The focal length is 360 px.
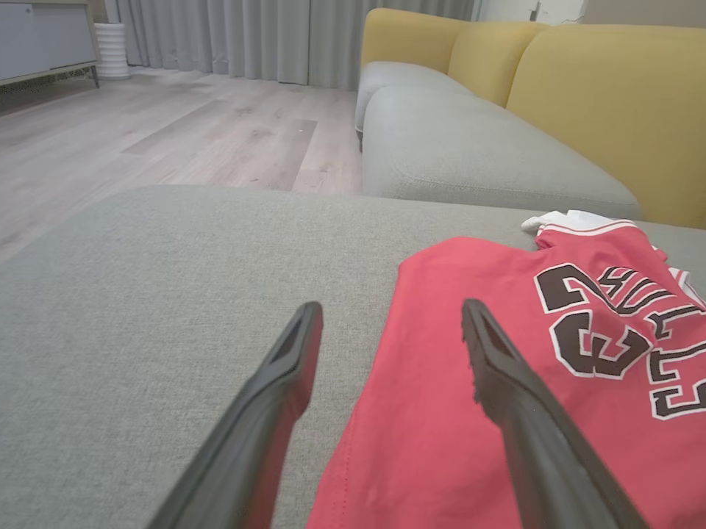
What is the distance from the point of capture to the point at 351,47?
11.347 feet

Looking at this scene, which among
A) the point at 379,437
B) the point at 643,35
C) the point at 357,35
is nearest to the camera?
the point at 379,437

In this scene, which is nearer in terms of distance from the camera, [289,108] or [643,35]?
[643,35]

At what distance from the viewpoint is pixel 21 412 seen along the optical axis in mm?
201

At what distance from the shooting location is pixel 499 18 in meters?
2.56

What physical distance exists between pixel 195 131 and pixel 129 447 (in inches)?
82.06

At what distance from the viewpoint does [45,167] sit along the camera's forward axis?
143.9 centimetres

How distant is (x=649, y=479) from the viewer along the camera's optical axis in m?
0.17

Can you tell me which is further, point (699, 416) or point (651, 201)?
point (651, 201)

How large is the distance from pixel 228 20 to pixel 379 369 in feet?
13.21

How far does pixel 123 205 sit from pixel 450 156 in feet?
1.88

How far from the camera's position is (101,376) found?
0.724ft

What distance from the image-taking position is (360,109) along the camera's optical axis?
1.81 m

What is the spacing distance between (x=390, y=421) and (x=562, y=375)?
4.17 inches

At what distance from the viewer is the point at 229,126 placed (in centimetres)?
212.1

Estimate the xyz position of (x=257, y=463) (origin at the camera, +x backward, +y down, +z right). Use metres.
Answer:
(-0.065, 0.036, -0.017)

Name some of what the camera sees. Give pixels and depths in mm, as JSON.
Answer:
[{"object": "jersey", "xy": [580, 382], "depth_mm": 200}]

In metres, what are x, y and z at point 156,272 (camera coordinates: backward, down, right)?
(-0.307, 0.007, -0.160)
